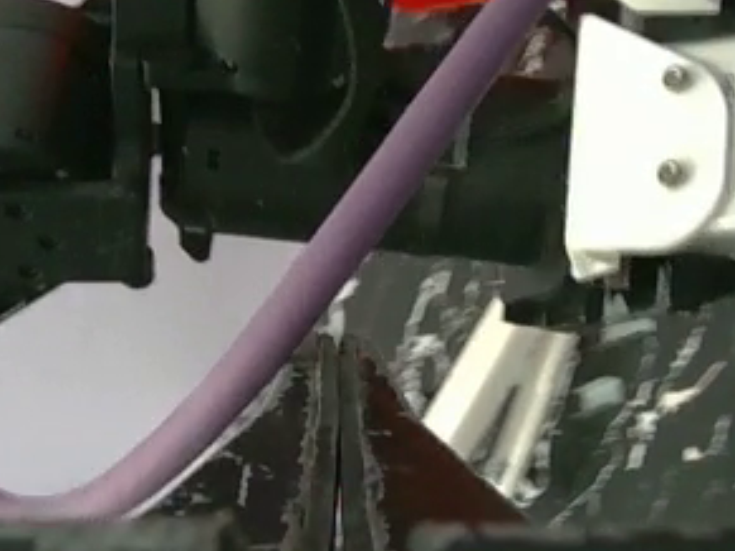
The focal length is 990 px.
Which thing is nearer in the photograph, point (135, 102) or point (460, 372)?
point (135, 102)

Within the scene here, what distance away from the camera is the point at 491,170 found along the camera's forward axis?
0.857 ft

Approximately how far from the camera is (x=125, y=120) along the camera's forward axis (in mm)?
250

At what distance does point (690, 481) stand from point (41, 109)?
296mm

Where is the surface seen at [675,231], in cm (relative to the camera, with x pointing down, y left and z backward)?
(-0.9, -6.1, -19.6)

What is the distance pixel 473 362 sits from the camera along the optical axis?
489 mm

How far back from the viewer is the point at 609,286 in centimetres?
26.2

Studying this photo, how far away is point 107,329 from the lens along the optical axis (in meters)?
0.85

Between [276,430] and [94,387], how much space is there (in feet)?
2.62

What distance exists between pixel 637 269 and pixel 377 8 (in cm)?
9.3

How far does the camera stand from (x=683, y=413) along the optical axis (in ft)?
1.38

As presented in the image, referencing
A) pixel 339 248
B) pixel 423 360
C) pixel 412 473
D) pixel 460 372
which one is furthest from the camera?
pixel 423 360

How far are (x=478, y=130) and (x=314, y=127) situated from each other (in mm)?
44

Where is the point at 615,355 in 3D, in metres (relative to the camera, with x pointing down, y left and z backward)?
(0.037, -0.116, -0.467)

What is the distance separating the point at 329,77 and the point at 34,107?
3.00 inches

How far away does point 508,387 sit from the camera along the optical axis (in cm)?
49.0

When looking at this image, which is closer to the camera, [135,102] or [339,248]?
[339,248]

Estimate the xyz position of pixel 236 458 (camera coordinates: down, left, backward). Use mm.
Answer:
(17, 13, -96)

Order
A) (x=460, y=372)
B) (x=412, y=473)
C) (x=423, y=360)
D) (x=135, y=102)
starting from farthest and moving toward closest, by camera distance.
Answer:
1. (x=423, y=360)
2. (x=460, y=372)
3. (x=135, y=102)
4. (x=412, y=473)

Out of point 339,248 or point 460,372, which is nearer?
point 339,248

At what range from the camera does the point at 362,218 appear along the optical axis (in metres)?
0.16

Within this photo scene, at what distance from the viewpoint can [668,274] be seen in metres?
0.25

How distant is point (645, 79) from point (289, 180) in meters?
0.10
